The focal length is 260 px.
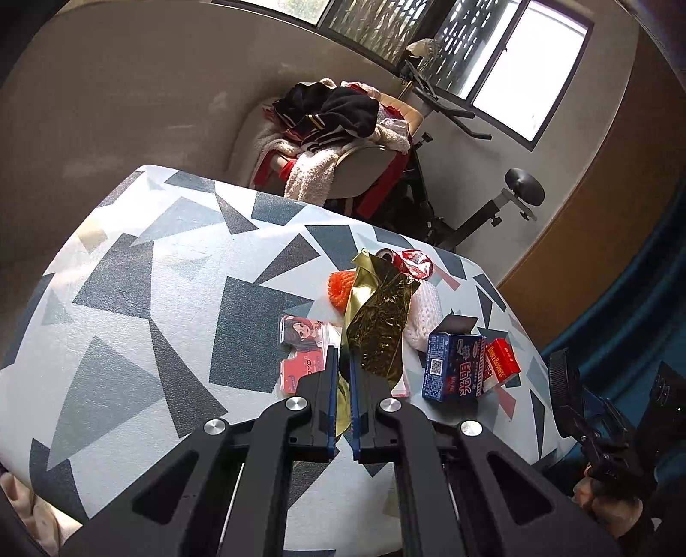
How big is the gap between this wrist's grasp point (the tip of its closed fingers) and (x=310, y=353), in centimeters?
16.5

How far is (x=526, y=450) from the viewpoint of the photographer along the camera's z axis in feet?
0.94

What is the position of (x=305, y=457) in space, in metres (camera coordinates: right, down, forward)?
(-0.010, 0.050, 0.064)

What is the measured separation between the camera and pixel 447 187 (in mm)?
1334

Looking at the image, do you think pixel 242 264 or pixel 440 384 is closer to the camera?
pixel 440 384

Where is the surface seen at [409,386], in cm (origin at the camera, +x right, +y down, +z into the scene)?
(8.7, 12.9, 31.2)

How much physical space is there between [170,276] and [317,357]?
207 mm

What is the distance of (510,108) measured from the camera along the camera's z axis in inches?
41.41

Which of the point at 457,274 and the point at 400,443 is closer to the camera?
the point at 400,443

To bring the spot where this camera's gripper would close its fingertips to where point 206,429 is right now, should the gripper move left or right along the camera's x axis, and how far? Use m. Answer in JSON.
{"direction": "left", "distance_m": 0.037}

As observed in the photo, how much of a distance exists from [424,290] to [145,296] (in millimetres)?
384

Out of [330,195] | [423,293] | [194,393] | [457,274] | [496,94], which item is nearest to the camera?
[194,393]

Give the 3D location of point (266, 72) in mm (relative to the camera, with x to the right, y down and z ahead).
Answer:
(-318, -909, 824)

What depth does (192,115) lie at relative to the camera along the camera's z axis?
0.78 m

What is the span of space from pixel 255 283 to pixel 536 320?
85.1 cm

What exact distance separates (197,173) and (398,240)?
96.9 cm

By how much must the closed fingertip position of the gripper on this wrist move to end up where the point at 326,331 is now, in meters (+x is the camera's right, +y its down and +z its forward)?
(-0.018, 0.022, 0.187)

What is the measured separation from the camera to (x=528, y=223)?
3.486 ft

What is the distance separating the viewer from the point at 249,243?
0.38m

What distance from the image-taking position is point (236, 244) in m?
0.37

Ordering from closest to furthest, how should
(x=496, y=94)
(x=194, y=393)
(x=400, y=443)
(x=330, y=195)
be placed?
(x=400, y=443)
(x=194, y=393)
(x=330, y=195)
(x=496, y=94)

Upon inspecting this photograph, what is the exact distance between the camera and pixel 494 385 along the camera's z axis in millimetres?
292

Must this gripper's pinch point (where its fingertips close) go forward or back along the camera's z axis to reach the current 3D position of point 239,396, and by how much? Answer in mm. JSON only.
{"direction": "forward", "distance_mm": 92}

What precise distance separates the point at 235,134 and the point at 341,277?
1034mm

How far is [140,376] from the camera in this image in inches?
7.29

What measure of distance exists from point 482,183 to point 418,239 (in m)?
0.51
